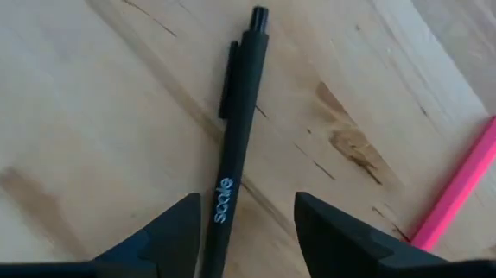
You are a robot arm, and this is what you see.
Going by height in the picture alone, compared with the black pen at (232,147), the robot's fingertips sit lower.
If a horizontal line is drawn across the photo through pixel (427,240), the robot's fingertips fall above it.
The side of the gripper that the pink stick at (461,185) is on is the right.
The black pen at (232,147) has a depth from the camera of 4 inches.
